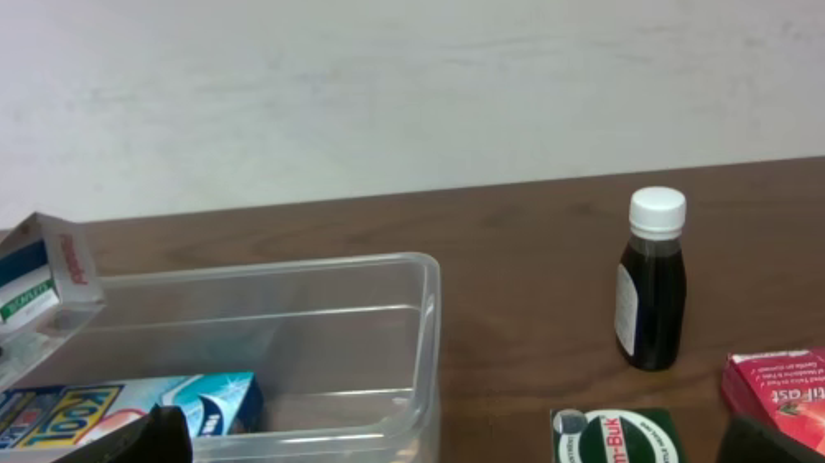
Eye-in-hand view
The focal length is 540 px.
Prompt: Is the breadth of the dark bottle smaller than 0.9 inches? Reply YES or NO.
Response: NO

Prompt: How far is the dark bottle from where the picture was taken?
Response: About 12.2 inches.

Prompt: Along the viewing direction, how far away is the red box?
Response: Its depth is about 10.5 inches.

